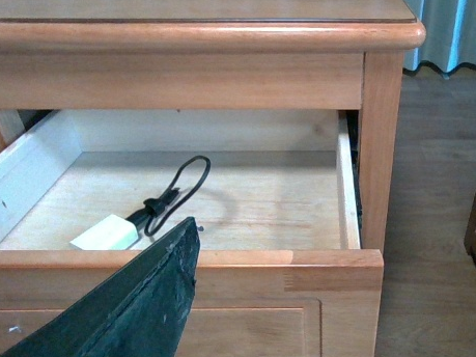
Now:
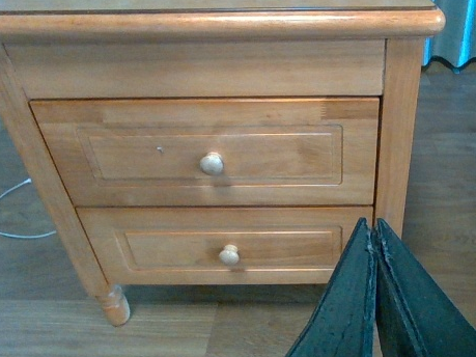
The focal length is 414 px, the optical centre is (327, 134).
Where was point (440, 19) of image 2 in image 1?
[420, 32]
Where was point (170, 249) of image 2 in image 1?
hidden
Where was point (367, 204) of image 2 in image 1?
hidden
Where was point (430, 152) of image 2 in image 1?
[417, 158]
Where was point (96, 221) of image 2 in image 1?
hidden
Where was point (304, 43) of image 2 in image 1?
[280, 55]
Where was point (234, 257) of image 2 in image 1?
hidden
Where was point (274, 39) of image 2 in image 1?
[248, 52]
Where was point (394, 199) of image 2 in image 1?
[375, 213]
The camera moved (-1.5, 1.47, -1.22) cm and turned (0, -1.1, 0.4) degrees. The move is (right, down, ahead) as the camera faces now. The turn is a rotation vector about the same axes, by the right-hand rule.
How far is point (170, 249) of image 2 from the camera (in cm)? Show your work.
Same point in image 1: hidden, so can't triangulate
Estimated depth ~ 55.0 cm
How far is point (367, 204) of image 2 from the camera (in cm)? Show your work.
Same point in image 1: hidden, so can't triangulate
Estimated depth ~ 51.2 cm
